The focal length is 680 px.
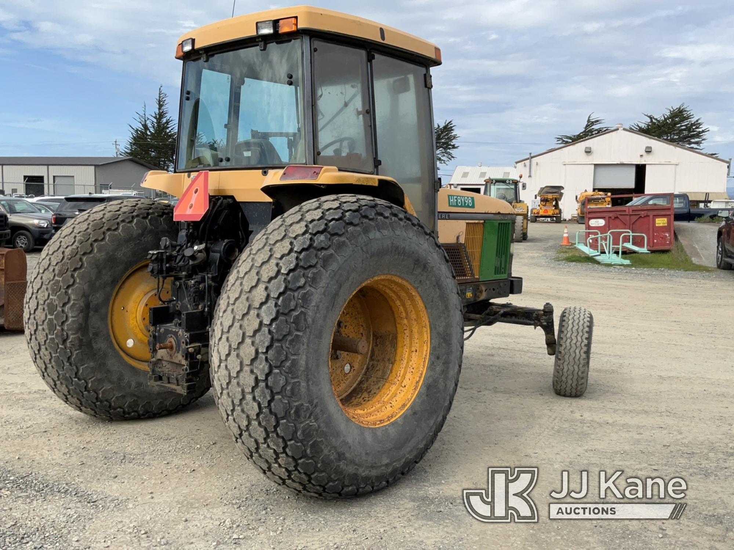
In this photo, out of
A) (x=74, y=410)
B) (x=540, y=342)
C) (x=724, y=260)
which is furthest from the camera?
(x=724, y=260)

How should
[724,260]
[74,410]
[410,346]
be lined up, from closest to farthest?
[410,346], [74,410], [724,260]

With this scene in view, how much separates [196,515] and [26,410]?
237cm

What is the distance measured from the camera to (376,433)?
11.6 feet

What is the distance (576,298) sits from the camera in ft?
40.1

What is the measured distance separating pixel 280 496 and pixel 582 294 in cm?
1035

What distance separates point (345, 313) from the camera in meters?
4.13

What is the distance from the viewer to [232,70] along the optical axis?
4.39m

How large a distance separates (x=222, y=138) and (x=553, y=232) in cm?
2874

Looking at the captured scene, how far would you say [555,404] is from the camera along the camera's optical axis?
543 centimetres

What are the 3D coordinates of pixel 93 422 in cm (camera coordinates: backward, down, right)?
(-466, 102, -188)

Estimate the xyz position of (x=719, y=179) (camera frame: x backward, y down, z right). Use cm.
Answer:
(-4534, -636, 2355)

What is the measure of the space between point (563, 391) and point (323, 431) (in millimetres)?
3042

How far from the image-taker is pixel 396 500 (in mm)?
3525

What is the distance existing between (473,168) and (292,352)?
206 feet

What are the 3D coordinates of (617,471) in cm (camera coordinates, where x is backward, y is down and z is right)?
(-395, 115, 146)

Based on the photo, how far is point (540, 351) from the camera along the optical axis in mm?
7594

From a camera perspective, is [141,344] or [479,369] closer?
[141,344]

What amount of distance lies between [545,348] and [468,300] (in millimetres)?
2590

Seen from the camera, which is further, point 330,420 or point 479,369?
point 479,369

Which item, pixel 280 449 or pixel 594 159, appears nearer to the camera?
pixel 280 449

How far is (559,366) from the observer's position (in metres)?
5.56

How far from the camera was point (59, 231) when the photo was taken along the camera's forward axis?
14.2 ft
